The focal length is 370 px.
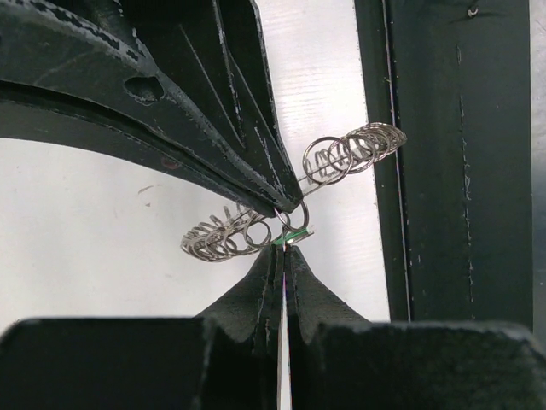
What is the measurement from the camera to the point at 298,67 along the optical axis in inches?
14.03

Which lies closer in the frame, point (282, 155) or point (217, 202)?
point (282, 155)

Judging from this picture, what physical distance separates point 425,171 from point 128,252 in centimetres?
32.0

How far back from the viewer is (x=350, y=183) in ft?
1.22

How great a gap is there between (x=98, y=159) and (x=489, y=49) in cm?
39.9

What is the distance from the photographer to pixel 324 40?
1.151 feet

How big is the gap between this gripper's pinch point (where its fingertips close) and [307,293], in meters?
0.05

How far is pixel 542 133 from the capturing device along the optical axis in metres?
0.35

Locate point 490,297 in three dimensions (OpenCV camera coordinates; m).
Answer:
(0.233, 0.099, 0.382)

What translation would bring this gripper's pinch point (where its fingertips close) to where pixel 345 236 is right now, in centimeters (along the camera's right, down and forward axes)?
(7.0, 1.2, 23.2)

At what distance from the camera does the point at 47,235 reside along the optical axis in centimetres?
40.3

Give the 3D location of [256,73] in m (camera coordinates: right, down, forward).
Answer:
(-0.006, -0.049, 0.139)

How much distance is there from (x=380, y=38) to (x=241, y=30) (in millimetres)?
265

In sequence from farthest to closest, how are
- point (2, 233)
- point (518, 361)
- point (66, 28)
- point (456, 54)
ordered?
point (2, 233) > point (456, 54) > point (66, 28) > point (518, 361)

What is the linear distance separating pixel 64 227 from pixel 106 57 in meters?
0.38

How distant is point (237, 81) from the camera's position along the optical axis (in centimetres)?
13.9

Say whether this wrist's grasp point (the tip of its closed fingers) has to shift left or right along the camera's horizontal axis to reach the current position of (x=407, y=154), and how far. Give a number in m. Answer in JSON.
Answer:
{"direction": "right", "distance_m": 0.130}

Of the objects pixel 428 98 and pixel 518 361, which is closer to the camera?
pixel 518 361

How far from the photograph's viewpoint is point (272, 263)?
4.76 inches

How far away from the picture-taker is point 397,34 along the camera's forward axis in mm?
348

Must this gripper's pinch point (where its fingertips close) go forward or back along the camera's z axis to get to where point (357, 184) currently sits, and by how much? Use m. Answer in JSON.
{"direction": "forward", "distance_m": 0.222}

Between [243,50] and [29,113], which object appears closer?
[29,113]

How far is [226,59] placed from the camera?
0.12 m

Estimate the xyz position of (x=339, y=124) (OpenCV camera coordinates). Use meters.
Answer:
(0.065, -0.079, 0.363)

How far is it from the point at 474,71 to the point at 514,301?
24.2cm

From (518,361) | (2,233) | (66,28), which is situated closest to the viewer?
(518,361)
